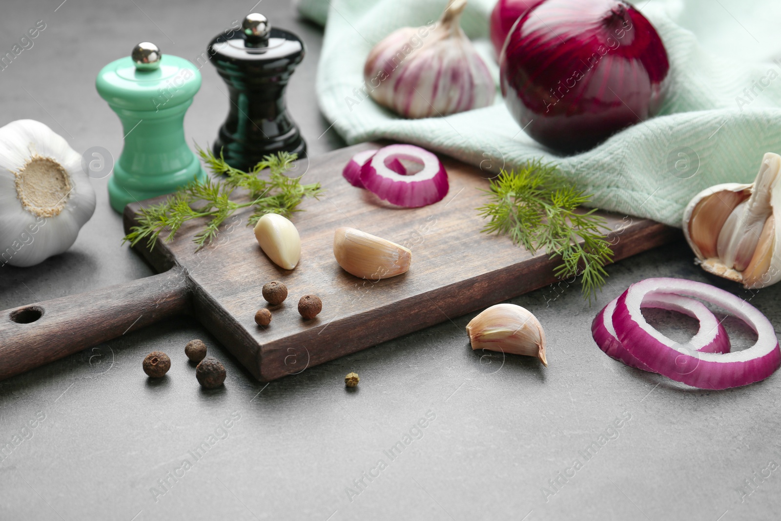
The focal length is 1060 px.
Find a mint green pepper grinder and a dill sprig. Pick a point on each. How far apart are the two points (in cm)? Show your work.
Mint green pepper grinder: pixel (150, 122), depth ≈ 54.5 cm
Dill sprig: pixel (221, 201), depth ≈ 52.8 cm
Difference in the image plane ≈ 5.7 cm
Depth difference = 54.5 - 52.8 = 1.7 cm
Straight-line distance = sqrt(difference in the image plane^2 + depth difference^2) = sqrt(5.7^2 + 1.7^2) = 5.9 cm
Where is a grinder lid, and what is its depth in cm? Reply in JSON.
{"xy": [148, 79], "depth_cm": 53.5}
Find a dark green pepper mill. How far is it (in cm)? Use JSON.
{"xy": [256, 92], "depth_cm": 57.8}
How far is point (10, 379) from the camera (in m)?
0.46
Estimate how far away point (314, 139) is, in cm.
64.2
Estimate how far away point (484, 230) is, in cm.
53.1
